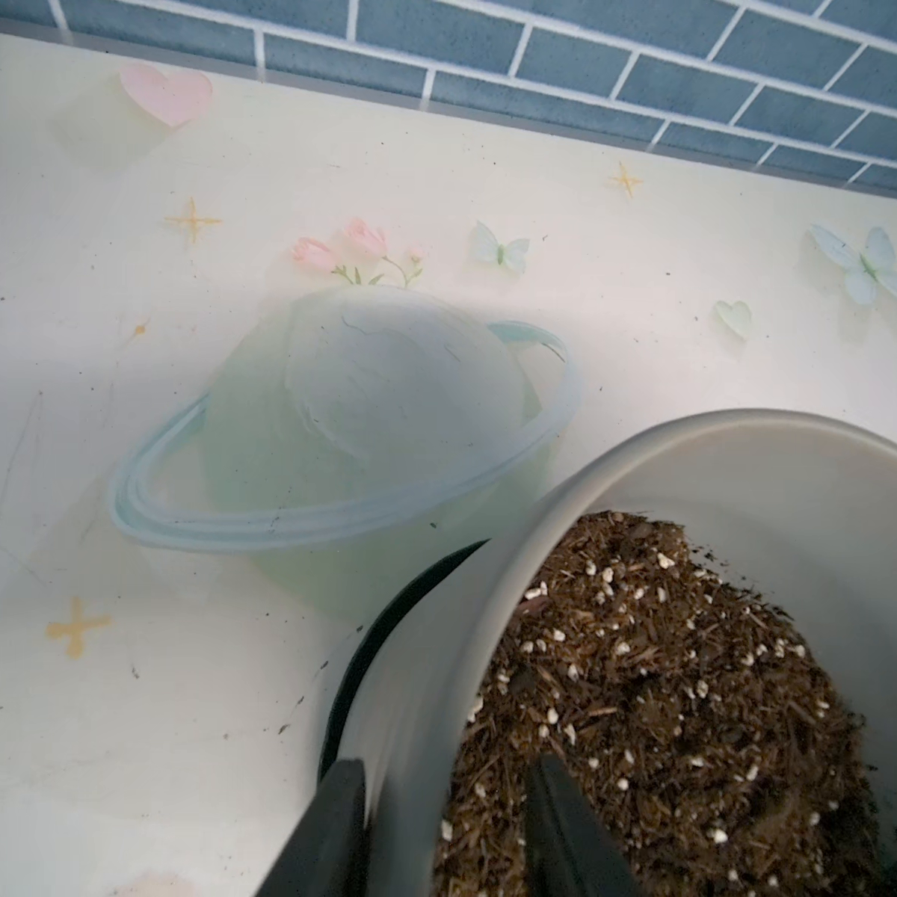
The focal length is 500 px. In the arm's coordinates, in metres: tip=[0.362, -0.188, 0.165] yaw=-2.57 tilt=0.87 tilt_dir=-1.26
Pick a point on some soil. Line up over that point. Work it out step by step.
Soil: at (653, 677)
Going straight down, the gripper lands at: (349, 719)
Offset right in the picture ≈ 0.082 m
Offset up in the picture ≈ 0.015 m
Picture right, in the arm's axes = (cos(yaw), sin(yaw)) = (cos(-2.57), sin(-2.57)) = (-0.841, -0.541)
Picture up, in the arm's axes = (-sin(yaw), cos(yaw)) = (0.541, -0.841)
Move = offset right × picture right + offset up × picture up = 0.082 × (-0.841, -0.541) + 0.015 × (0.541, -0.841) = (-0.061, -0.057) m
Goal = tip + move = (0.362, -0.188) + (-0.061, -0.057) = (0.301, -0.245) m
Length of the move = √((-0.061)² + (-0.057)²) = 0.083 m
Already lined up (within 0.02 m)? 0.083 ≥ 0.02, so no
